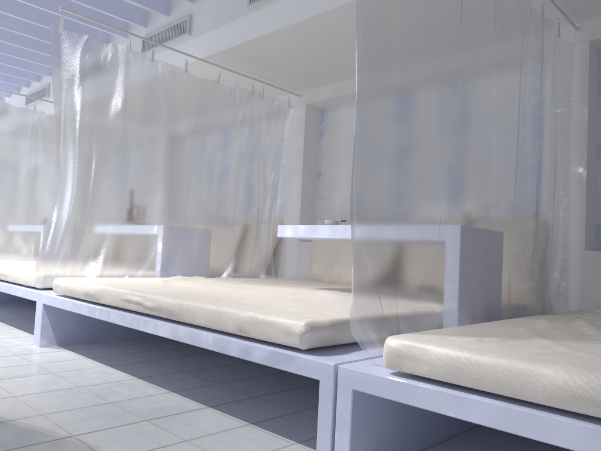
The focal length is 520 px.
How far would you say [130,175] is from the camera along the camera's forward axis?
336cm

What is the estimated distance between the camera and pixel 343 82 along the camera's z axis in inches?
165

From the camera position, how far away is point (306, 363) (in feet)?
4.99

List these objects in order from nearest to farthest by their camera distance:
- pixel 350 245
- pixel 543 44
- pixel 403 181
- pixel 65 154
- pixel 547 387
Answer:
1. pixel 547 387
2. pixel 403 181
3. pixel 543 44
4. pixel 65 154
5. pixel 350 245

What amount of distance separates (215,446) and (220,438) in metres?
0.07

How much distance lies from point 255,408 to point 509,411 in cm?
113

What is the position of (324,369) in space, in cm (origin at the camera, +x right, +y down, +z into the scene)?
(7, 41, 147)

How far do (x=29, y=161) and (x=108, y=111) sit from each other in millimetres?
2223

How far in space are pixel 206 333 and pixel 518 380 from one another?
1.10 metres

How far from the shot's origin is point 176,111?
3574 mm

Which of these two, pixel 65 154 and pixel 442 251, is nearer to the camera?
pixel 442 251

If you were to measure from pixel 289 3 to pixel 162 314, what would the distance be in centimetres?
212

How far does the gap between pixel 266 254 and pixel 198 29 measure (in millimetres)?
1808

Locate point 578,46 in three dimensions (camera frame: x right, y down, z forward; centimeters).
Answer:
(159, -103, 298)

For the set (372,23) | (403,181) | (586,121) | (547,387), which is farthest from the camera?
(586,121)

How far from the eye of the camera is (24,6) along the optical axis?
440cm

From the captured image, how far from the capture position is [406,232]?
5.53ft

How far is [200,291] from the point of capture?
2.44 meters

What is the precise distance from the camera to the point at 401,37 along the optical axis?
1691 mm

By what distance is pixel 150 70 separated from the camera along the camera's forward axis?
11.5ft

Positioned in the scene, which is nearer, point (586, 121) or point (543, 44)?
point (543, 44)

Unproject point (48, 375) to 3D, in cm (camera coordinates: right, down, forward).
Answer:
(-113, 67, 232)
